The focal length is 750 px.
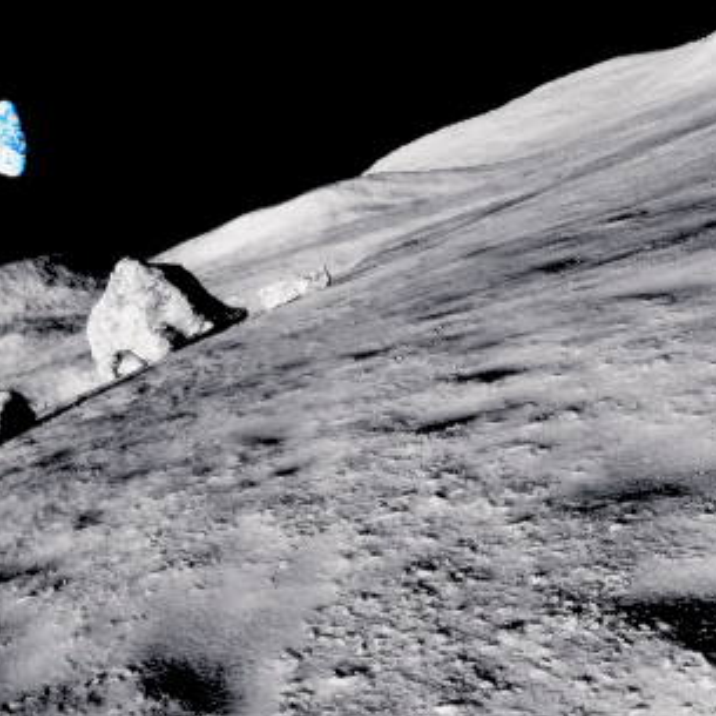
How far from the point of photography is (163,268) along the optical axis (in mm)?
40450

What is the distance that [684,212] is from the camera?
11.8m

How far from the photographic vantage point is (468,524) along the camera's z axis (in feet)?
14.0

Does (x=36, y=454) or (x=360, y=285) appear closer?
(x=36, y=454)

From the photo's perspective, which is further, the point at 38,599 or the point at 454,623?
the point at 38,599

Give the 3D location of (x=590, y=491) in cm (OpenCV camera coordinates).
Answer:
(123, 75, 416)

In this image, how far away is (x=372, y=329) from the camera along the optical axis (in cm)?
1214

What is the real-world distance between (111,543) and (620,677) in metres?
4.62

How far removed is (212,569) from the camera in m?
4.89

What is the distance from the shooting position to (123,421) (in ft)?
42.9

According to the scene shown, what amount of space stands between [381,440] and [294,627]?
8.55 feet

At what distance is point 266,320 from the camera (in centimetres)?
2482

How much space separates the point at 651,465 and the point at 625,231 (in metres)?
8.62

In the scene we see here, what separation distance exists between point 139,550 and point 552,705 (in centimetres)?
393

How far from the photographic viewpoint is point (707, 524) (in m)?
3.49

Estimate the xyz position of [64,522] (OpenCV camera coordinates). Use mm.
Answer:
(-3030, 1701, 7315)

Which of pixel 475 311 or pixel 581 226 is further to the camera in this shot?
pixel 581 226

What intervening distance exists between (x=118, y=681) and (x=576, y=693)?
2.42m

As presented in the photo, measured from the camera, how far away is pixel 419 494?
491cm

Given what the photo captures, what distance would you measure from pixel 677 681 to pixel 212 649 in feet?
7.52

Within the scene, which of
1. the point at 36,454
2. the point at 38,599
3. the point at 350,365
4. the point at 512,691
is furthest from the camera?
the point at 36,454

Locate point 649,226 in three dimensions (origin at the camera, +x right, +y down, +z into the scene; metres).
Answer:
(4.15, -1.82, 11.71)

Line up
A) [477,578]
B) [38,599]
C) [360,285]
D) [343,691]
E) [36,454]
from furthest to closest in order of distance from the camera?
1. [360,285]
2. [36,454]
3. [38,599]
4. [477,578]
5. [343,691]
